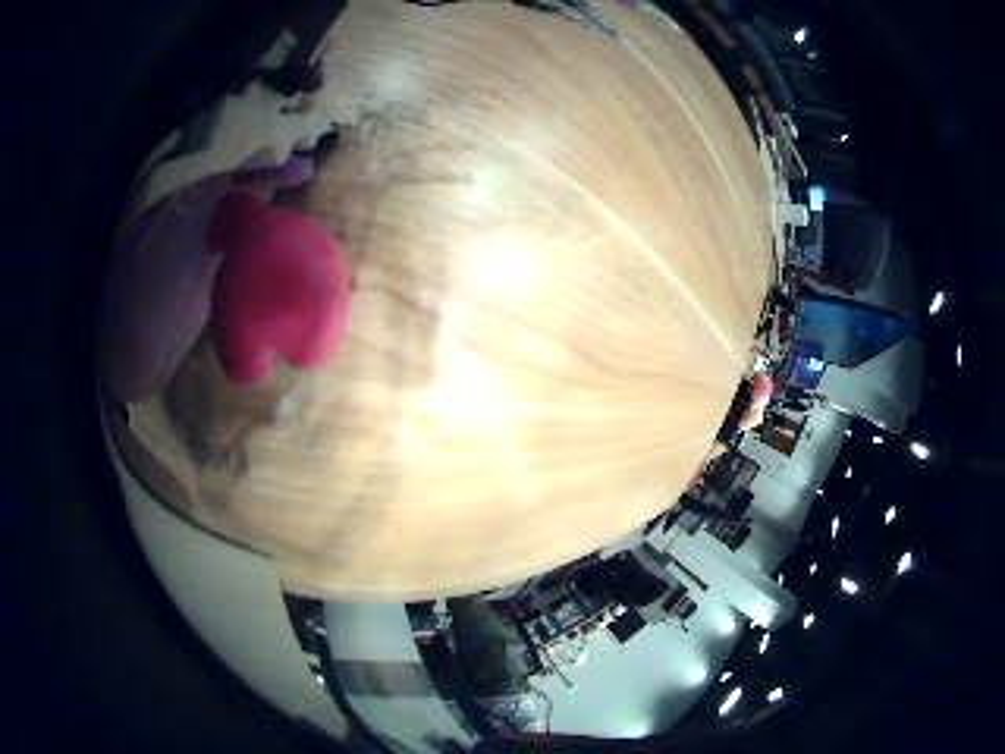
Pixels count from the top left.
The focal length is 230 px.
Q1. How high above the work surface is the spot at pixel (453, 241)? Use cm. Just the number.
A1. 0.0

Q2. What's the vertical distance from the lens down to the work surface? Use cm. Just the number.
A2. 8.4

